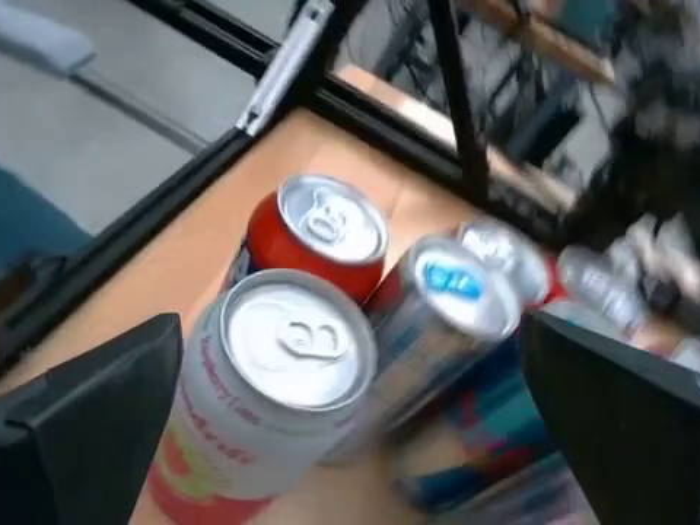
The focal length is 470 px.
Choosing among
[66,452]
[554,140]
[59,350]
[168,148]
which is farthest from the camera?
[554,140]

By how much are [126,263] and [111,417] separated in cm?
24.9

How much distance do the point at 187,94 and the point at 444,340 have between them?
172.4 cm

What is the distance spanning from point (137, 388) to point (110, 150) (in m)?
1.475

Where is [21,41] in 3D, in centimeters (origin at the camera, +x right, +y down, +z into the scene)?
(-42.4, -28.6, 57.3)

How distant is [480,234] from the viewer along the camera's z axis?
0.254 meters

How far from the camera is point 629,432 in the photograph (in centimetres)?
8.4

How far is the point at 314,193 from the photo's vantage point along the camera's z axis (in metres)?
0.225

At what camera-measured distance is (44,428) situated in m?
0.058

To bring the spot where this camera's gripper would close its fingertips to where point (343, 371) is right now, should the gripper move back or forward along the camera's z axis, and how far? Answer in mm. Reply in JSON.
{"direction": "forward", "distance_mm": 57}

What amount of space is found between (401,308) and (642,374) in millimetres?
120

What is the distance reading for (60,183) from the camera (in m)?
1.198

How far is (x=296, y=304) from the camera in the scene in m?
0.180

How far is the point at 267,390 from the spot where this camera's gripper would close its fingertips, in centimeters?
5.6

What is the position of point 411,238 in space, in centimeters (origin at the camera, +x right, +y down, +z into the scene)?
(5.6, -2.2, 45.2)

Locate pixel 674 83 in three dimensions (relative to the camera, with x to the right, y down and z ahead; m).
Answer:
(0.178, -0.099, 0.282)

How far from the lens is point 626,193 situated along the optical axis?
1.646 feet

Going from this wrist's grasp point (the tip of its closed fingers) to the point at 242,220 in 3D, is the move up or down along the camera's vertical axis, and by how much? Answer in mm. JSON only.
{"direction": "up", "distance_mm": 52}

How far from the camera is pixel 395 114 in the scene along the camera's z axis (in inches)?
22.10

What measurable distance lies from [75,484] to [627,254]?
59.9 centimetres

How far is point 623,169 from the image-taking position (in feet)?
1.622

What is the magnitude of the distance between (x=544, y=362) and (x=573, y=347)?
11 mm

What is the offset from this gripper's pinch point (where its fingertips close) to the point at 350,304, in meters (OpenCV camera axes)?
(0.000, -0.003, 0.077)

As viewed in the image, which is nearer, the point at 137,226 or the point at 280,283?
the point at 280,283

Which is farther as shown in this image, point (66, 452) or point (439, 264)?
point (439, 264)

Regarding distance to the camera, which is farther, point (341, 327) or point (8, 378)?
point (8, 378)

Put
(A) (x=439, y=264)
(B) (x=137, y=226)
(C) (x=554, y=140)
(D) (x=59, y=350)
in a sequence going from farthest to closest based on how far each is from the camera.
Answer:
(C) (x=554, y=140)
(B) (x=137, y=226)
(D) (x=59, y=350)
(A) (x=439, y=264)
